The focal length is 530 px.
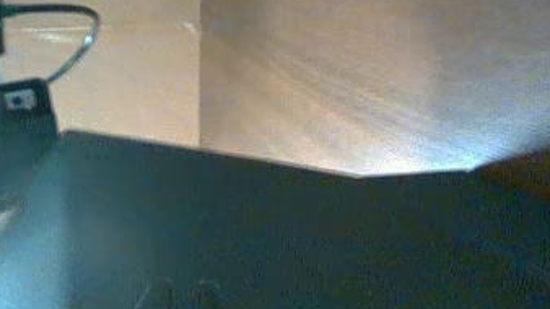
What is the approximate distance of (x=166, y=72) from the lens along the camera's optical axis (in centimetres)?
92.1

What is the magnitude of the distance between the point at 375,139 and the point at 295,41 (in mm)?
174

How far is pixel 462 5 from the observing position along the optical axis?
358 mm

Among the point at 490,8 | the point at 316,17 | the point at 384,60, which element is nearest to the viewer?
the point at 490,8

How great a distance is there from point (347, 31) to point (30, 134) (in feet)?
0.969

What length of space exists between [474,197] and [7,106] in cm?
27.1

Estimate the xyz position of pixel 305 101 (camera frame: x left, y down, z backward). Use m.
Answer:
(-0.030, -0.057, -0.578)

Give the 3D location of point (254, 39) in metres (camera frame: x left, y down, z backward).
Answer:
(0.028, -0.150, -0.688)

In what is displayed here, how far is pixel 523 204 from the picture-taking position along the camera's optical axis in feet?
1.024

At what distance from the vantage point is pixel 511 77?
1.088 ft

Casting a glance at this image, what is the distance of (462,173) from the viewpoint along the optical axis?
371mm

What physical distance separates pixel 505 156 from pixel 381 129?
0.125 metres

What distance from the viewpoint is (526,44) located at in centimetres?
32.0

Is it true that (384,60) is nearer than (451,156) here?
No

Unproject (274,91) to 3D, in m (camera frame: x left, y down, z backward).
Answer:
(0.003, -0.077, -0.649)

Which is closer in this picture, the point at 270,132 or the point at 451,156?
the point at 451,156

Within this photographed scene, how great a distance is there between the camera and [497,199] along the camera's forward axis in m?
0.314

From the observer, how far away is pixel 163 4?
2.867ft

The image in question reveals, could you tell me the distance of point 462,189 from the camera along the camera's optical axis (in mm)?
315

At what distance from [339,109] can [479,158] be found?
17.1cm

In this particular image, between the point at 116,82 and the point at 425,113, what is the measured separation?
0.629m

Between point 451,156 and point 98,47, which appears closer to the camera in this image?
point 451,156

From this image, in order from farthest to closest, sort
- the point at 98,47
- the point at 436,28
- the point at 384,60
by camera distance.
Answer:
1. the point at 98,47
2. the point at 384,60
3. the point at 436,28
